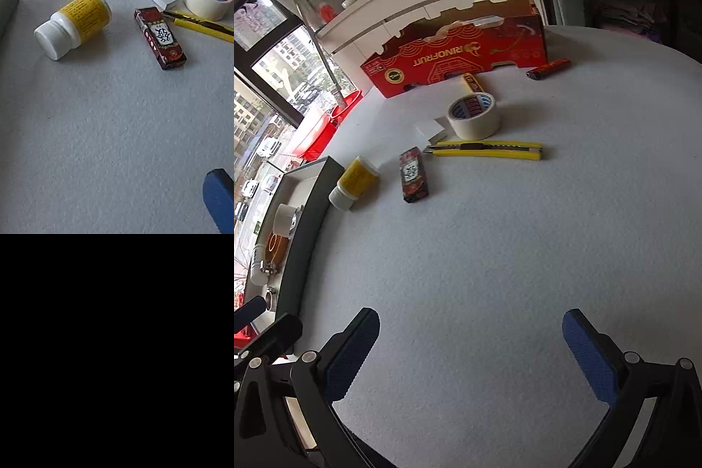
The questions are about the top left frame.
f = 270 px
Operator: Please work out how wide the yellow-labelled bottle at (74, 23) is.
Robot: About 36mm.
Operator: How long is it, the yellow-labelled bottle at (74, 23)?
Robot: Estimated 66mm.
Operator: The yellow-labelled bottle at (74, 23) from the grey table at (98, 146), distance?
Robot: The distance is about 97mm.
